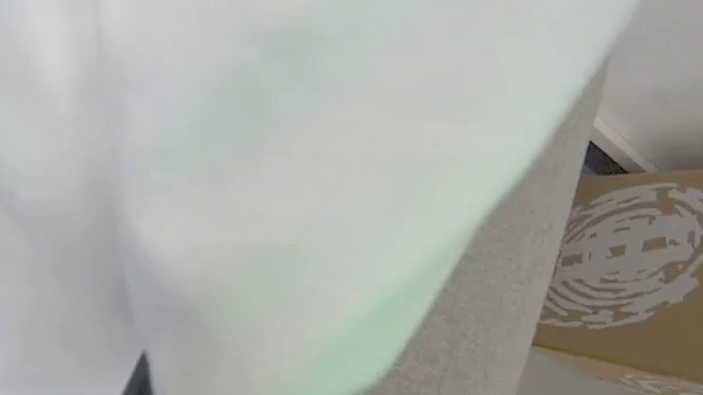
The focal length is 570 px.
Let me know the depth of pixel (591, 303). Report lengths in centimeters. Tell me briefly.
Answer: The depth of pixel (591, 303) is 76.1 cm.
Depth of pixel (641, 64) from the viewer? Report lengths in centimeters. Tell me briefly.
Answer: Measured from the camera, pixel (641, 64) is 68.3 cm away.
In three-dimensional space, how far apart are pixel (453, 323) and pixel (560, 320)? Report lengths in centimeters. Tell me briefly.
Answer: The estimated distance from pixel (560, 320) to pixel (453, 323) is 61.0 cm.
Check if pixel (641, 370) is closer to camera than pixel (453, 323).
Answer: No
